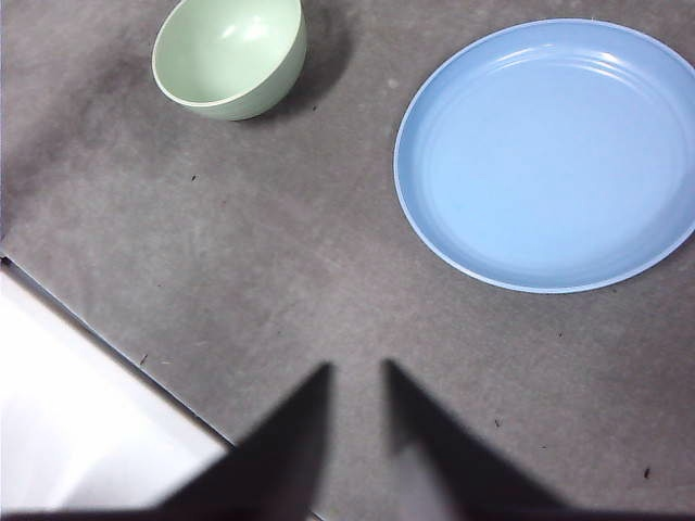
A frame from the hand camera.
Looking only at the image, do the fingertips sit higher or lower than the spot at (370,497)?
Higher.
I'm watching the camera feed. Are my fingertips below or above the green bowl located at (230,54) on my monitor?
Below.
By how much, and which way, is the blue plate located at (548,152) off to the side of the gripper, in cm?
Right: 13.4 cm.
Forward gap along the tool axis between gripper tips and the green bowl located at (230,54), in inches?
15.1 in.
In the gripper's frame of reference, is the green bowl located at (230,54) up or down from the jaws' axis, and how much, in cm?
Up: 8.4 cm.
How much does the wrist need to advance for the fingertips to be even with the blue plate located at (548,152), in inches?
9.5 in.
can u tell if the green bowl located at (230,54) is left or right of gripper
Left.
